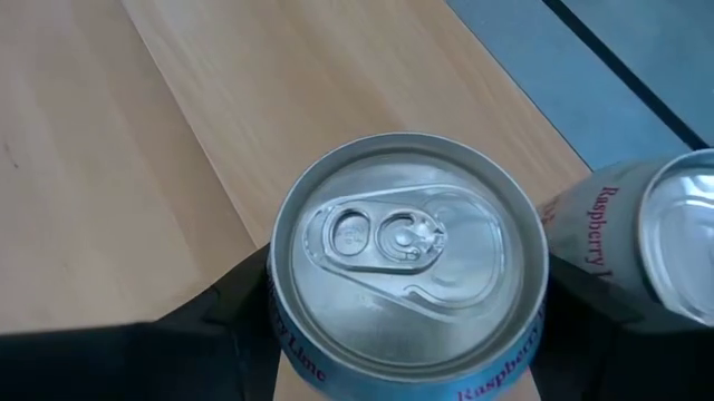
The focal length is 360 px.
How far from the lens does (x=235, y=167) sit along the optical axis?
200 millimetres

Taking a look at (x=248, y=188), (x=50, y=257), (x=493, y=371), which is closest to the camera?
(x=493, y=371)

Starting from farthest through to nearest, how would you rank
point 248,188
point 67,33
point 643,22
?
1. point 643,22
2. point 67,33
3. point 248,188

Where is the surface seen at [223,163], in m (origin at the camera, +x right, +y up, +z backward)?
(-0.074, 0.022, -0.200)

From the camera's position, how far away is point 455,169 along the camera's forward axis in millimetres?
91

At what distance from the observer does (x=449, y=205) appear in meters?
0.086

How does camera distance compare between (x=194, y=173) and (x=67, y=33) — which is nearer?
(x=194, y=173)

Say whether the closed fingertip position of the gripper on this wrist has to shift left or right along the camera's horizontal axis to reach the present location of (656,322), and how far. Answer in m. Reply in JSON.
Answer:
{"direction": "right", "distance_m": 0.042}

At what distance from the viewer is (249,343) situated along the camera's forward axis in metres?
0.077

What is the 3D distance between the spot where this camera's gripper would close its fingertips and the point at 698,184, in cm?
10.2

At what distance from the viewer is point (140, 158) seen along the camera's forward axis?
24.2 cm

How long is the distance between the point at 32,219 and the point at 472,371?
27.2 cm

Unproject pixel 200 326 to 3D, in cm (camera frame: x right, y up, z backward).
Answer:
(-2.6, -2.1, -6.0)

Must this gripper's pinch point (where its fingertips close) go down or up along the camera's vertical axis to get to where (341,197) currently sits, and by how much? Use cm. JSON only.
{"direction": "up", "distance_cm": 2.0}

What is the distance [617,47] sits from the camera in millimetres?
1382

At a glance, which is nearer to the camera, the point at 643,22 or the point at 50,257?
the point at 50,257

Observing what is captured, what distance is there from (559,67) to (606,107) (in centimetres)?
22.1

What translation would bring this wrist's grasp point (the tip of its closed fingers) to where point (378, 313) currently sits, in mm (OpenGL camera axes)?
(-6, -5, 32)

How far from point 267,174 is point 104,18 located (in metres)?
0.204

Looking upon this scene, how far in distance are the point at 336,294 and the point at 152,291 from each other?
18.6cm

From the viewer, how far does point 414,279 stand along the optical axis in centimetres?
7.9

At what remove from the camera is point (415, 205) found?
86mm

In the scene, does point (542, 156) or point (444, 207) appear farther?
point (542, 156)

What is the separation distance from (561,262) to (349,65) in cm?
18.0

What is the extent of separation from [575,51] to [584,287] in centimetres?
161.8

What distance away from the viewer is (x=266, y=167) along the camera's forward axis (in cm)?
20.1

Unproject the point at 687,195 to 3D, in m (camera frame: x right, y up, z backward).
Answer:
(0.104, 0.002, -0.114)
